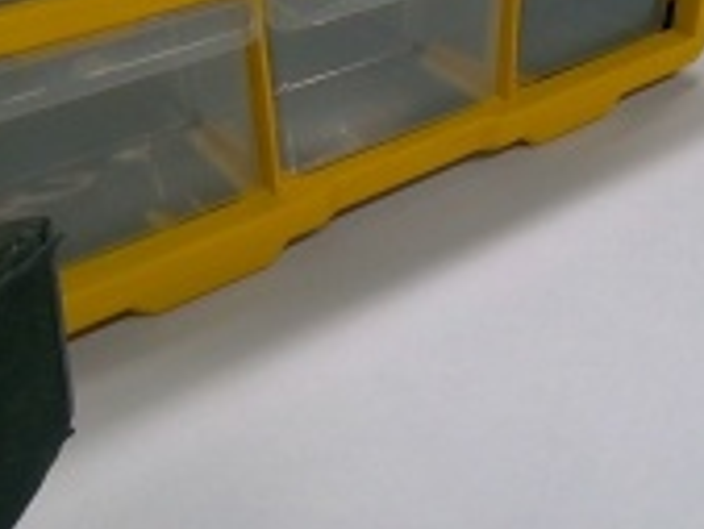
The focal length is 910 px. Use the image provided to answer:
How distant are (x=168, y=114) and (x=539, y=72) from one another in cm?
18.4

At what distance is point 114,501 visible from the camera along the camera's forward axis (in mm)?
270

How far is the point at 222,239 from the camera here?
329 millimetres

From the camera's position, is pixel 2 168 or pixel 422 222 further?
pixel 422 222

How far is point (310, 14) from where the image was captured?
1.001ft

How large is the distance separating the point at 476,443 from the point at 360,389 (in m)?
0.04

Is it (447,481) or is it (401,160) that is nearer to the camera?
(447,481)

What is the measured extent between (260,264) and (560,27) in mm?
178

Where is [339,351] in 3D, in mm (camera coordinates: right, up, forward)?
(-4, -29, 313)

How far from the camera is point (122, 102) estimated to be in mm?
296

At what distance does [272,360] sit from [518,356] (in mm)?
83

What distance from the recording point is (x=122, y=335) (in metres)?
0.32

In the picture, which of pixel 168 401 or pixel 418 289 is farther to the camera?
pixel 418 289

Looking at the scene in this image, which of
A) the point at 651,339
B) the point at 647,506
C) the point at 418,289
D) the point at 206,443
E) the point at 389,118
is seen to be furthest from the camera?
the point at 389,118

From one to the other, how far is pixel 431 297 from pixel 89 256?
0.398 feet

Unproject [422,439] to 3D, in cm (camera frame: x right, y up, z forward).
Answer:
(2.2, -5.3, 28.2)

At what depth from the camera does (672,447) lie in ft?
0.90

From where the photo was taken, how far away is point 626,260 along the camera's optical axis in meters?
0.34

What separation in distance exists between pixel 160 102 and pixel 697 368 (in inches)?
7.90

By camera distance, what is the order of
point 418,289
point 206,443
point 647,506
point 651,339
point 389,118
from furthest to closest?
point 389,118 > point 418,289 > point 651,339 > point 206,443 > point 647,506

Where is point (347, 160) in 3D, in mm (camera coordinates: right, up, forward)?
(-1, 42, 362)

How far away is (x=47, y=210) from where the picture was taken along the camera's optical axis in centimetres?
30.2

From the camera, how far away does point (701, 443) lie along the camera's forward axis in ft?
0.90
